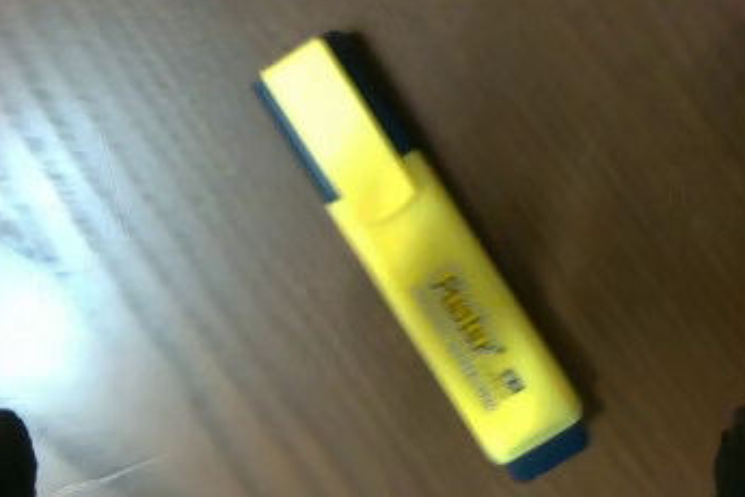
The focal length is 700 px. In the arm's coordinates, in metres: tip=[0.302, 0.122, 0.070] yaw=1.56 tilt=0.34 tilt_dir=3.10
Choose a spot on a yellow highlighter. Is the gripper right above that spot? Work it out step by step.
Yellow highlighter: pixel (391, 210)
Going straight down, the gripper lands at: (366, 317)
Offset right in the picture ≈ 0.006 m
Offset up in the picture ≈ 0.028 m
Picture right, in the arm's axes = (cos(yaw), sin(yaw)) = (cos(1.56), sin(1.56)) = (0.011, 1.000)
Picture up, in the arm's axes = (-sin(yaw), cos(yaw)) = (-1.000, 0.011)
Move = offset right × picture right + offset up × picture up = 0.006 × (0.011, 1.000) + 0.028 × (-1.000, 0.011) = (-0.028, 0.006) m
Goal = tip + move = (0.302, 0.122) + (-0.028, 0.006) = (0.274, 0.128) m
Length of the move = √((-0.028)² + 0.006²) = 0.029 m
Lined up (within 0.02 m)? 0.029 ≥ 0.02, so no
